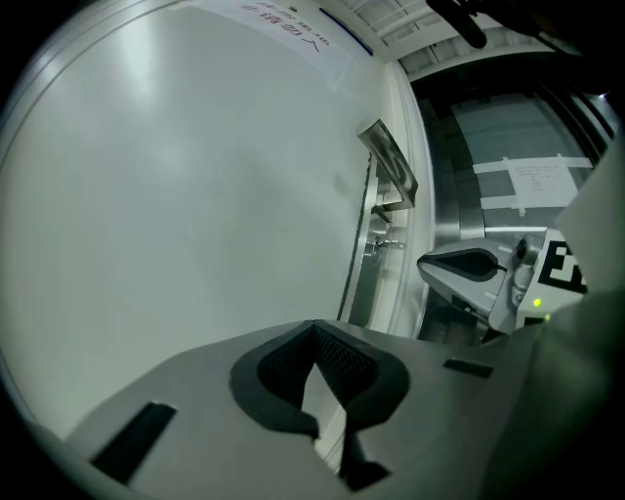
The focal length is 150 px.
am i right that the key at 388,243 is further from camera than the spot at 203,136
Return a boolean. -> True
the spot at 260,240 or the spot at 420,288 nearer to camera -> The spot at 260,240.
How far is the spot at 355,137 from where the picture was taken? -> 0.189 m.
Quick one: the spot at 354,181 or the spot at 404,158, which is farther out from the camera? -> The spot at 354,181.
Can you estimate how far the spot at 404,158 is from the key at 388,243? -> 0.125 m.
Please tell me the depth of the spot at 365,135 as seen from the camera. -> 0.104 m.
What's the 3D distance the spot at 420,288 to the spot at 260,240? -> 0.283 m.
